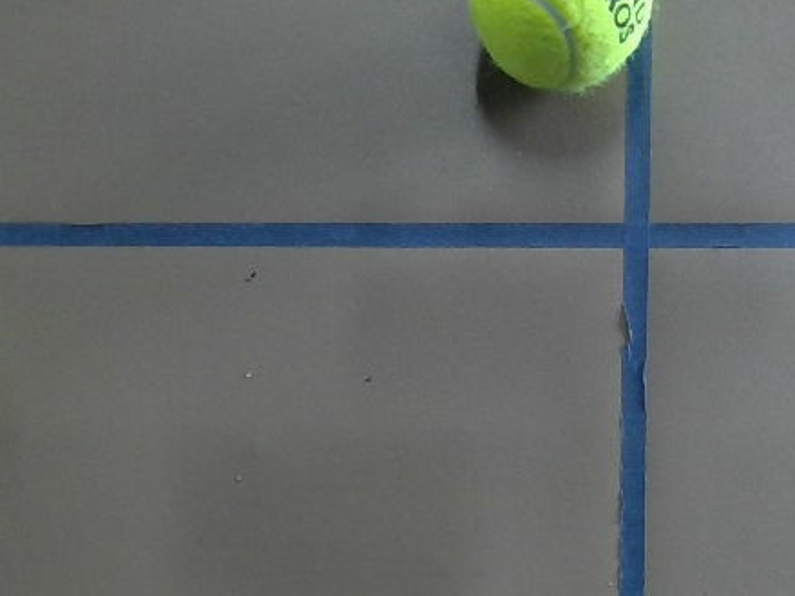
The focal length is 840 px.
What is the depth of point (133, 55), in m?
0.35
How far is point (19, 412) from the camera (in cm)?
35.4
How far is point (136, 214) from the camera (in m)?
0.35
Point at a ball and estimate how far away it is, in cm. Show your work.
Location: (556, 31)
Opposite edges: (477, 32), (645, 32)
Apparent size = 645 - 477 = 168 px
True size: about 6.1 cm
Depth = focal length * true size / apparent size = 840 * 6.1 / 168 = 30.5 cm
